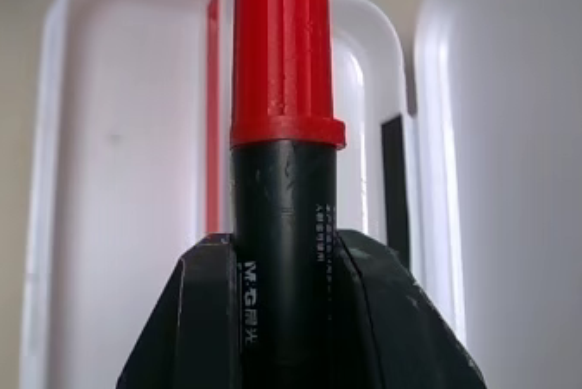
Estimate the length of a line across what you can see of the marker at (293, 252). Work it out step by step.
Physical size ≈ 1.6 cm
Endpoints: (237, 252), (332, 252)
Apparent size = 332 − 237 = 95 px
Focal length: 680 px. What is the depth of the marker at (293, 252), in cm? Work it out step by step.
Depth = focal length × physical size / apparent size = 680 × 1.6 / 95 = 11.5 cm
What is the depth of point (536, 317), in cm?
12.4
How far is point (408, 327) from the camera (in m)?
0.092
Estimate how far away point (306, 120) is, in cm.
11.2
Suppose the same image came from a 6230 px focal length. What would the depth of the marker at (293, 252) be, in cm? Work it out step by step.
Depth = focal length × physical size / apparent size = 6230 × 1.6 / 95 = 104.9 cm
